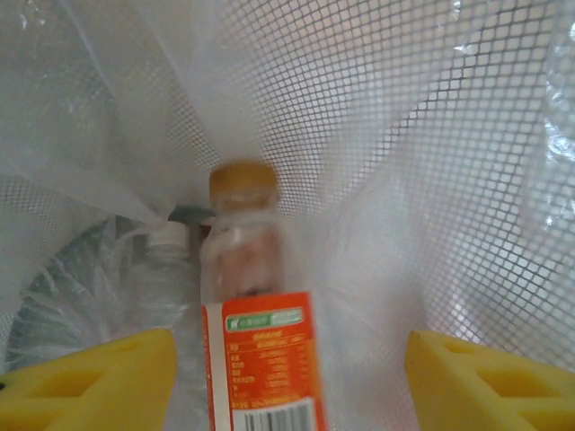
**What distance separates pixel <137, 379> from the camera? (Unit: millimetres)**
Its depth is about 72 mm.

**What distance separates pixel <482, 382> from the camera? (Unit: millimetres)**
Its depth is about 65 mm.

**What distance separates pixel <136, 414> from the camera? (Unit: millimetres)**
Its depth is about 72 mm.

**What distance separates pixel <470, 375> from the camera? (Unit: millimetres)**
Its depth is about 67 mm.

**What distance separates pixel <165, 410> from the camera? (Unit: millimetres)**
Its depth is about 89 mm.

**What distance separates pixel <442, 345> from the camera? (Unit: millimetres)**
Its depth is about 80 mm.

